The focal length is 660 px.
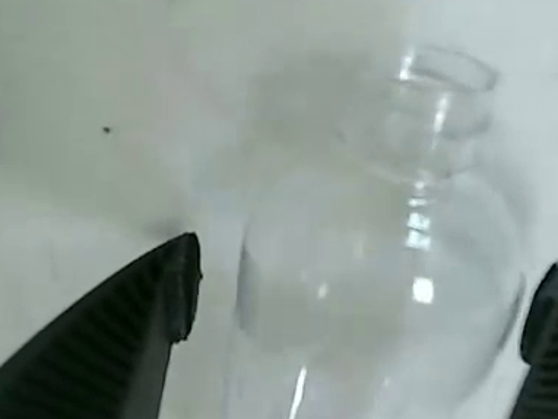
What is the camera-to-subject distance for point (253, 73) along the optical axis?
0.122m

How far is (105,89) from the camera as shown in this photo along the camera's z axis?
0.407ft

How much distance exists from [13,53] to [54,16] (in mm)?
11

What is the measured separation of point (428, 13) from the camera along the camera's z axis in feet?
0.383

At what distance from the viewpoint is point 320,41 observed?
120 millimetres

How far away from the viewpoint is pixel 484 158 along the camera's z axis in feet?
0.423

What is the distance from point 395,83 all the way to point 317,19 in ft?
0.062

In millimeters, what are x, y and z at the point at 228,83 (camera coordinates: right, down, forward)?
(-10, -24, 123)

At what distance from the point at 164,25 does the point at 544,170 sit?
0.254 feet

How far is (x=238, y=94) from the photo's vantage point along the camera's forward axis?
0.407 feet

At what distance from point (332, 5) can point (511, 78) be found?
3.5 centimetres

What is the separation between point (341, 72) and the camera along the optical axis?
0.122 meters

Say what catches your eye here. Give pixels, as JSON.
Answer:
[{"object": "uncapped bottle", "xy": [396, 205]}]

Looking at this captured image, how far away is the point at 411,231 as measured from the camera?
0.134m

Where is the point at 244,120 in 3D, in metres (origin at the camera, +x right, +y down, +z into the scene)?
(-0.007, -0.017, 0.127)
